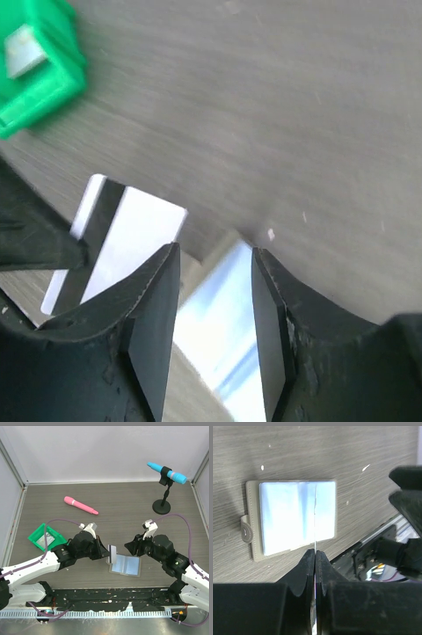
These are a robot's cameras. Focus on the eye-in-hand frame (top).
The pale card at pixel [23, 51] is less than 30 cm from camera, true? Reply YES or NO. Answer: NO
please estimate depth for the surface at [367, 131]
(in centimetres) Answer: 28.8
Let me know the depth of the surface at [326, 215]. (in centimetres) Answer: 28.4
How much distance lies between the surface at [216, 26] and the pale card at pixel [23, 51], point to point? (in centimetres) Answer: 26.7
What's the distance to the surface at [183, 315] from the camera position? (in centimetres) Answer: 30.1
